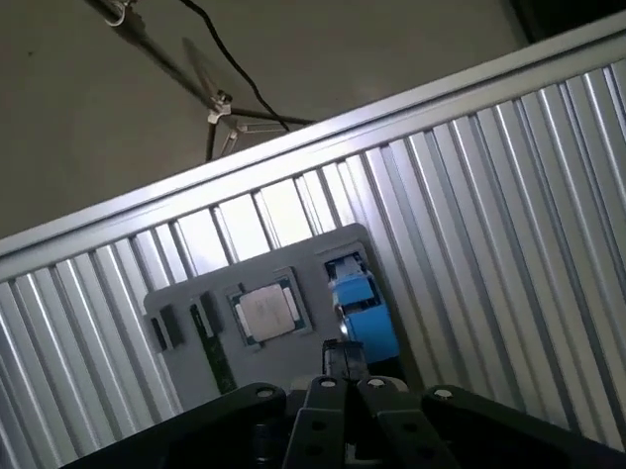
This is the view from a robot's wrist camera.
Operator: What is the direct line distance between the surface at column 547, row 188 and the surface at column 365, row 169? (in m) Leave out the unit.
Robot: 0.160
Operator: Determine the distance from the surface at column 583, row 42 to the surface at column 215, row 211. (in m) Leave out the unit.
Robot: 0.349
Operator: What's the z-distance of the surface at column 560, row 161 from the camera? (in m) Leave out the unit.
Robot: 0.341
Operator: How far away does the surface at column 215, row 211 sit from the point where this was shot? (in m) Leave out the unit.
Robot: 0.347
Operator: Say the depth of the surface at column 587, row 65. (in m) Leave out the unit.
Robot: 0.338
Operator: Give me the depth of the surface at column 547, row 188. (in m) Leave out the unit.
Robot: 0.342
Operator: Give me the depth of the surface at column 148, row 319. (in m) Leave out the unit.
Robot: 0.320
